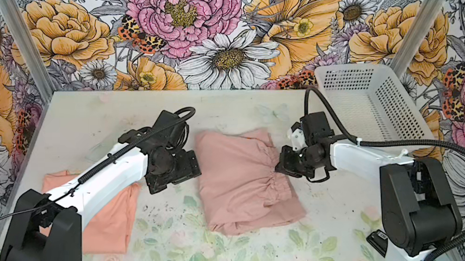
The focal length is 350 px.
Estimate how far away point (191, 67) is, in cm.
119.8
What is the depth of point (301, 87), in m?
1.282
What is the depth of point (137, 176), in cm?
61.9
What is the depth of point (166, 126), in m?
0.715
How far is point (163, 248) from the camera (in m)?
0.891
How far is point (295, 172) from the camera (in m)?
0.898
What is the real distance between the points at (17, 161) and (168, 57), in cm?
57.0
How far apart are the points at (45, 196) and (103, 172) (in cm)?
9.3
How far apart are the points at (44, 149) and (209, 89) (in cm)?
58.3
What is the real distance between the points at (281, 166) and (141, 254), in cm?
41.6
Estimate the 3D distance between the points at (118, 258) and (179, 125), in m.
0.387
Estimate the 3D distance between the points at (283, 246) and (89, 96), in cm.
80.9
